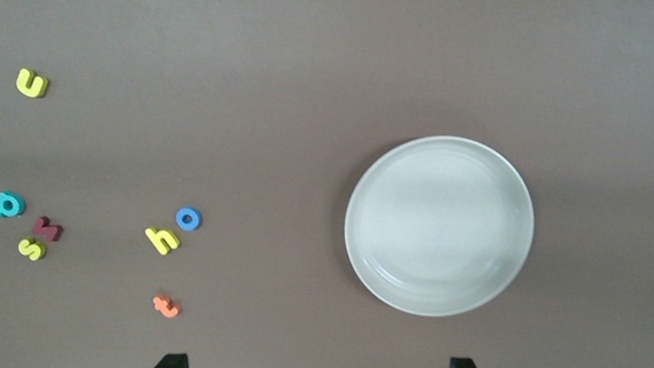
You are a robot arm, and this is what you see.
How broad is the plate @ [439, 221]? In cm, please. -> 19.8 centimeters
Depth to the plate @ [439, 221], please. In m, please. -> 0.486 meters
